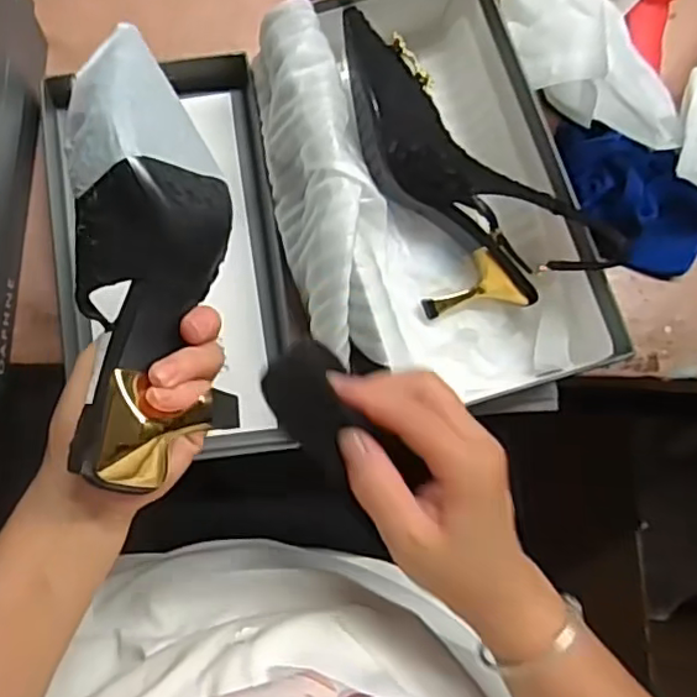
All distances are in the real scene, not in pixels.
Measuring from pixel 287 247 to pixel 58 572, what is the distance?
0.883ft

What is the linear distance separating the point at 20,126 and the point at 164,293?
0.240m

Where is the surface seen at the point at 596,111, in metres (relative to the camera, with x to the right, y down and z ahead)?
(0.167, -0.171, 0.536)

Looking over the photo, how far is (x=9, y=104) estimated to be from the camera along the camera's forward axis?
447mm

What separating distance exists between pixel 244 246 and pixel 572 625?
334 mm

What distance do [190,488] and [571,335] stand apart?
0.361 m

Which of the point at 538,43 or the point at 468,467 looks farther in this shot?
the point at 538,43

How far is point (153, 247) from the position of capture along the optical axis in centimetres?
32.8

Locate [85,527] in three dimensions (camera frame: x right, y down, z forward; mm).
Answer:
(-133, 89, 337)

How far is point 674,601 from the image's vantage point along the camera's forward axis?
1.186m

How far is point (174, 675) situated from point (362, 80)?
1.291 ft

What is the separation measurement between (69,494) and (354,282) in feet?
0.742

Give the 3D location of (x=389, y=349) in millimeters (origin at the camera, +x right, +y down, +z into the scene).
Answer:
(21, -2, 470)

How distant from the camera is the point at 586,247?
50.1 centimetres

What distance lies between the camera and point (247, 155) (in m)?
0.552

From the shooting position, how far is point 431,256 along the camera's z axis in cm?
56.2

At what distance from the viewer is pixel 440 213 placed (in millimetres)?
530

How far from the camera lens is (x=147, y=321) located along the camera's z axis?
0.333 meters

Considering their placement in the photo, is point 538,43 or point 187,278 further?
point 538,43

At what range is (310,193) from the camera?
1.541 ft
